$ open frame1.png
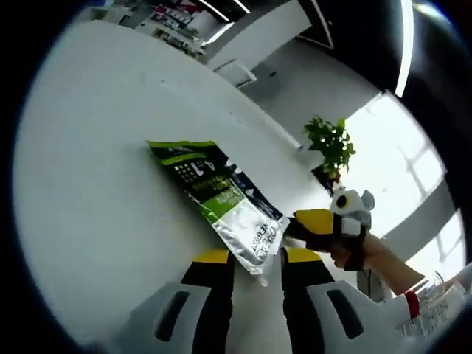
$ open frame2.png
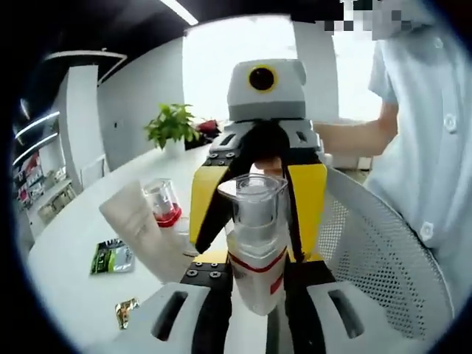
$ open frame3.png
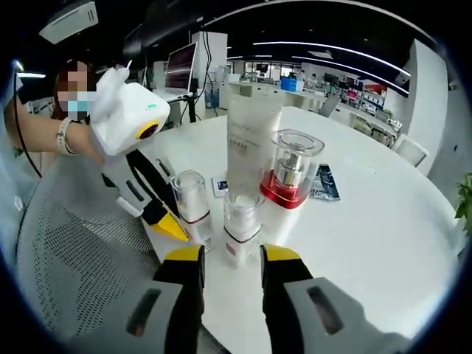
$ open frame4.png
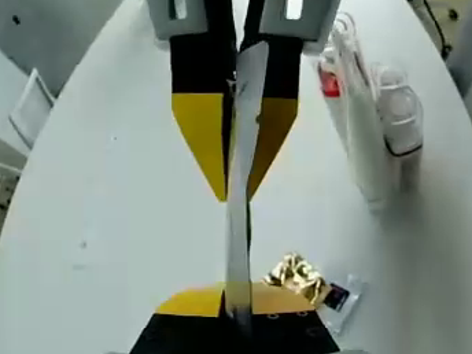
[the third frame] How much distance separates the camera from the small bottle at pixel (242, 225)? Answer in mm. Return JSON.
{"value_mm": 124}
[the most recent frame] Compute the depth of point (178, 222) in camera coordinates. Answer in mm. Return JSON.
{"value_mm": 375}
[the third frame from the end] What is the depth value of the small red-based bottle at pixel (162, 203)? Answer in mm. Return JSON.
{"value_mm": 158}
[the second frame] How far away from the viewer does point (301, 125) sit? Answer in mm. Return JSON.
{"value_mm": 128}
